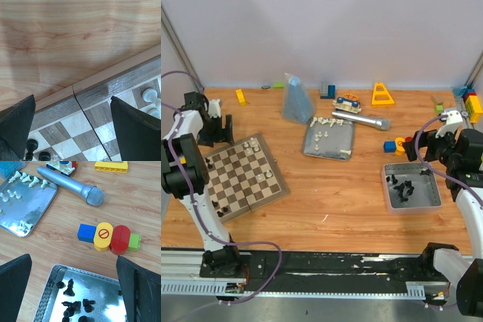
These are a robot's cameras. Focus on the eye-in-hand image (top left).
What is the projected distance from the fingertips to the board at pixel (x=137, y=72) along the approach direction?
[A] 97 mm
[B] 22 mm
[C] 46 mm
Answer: B
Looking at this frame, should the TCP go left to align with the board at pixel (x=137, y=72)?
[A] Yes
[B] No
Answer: B
